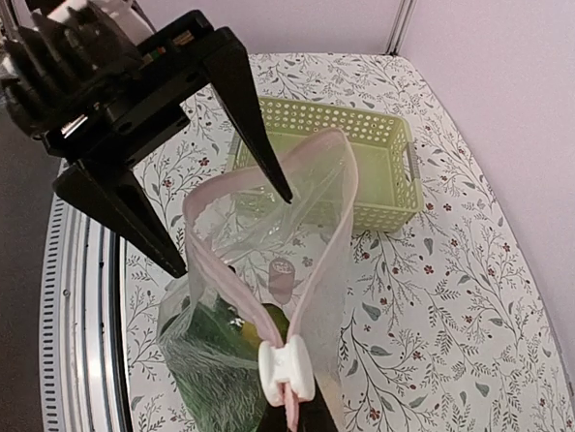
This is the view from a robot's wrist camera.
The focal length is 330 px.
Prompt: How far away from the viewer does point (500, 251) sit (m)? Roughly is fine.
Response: approx. 0.53 m

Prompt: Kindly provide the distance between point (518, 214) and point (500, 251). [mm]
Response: approx. 96 mm

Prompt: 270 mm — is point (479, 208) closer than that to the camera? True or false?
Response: false

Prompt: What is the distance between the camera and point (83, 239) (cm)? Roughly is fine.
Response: approx. 47 cm

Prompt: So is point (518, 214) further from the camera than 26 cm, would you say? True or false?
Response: true

